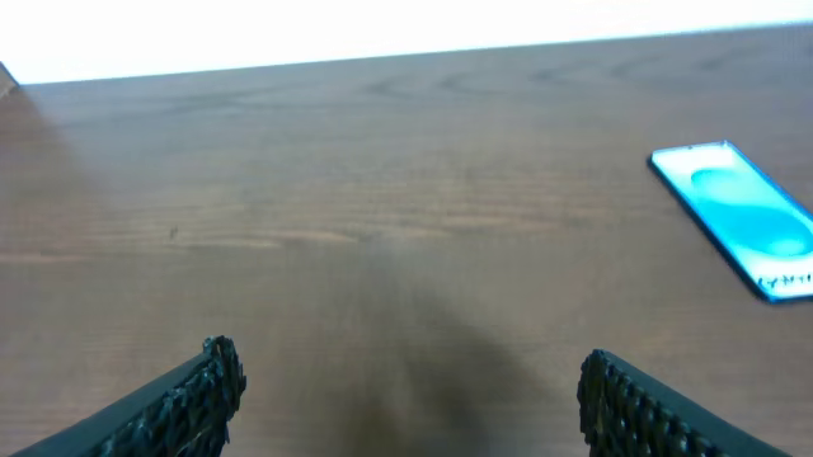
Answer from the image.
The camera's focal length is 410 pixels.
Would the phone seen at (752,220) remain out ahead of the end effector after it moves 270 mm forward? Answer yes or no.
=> No.
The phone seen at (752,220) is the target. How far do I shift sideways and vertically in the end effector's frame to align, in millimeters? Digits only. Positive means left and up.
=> -248, -52
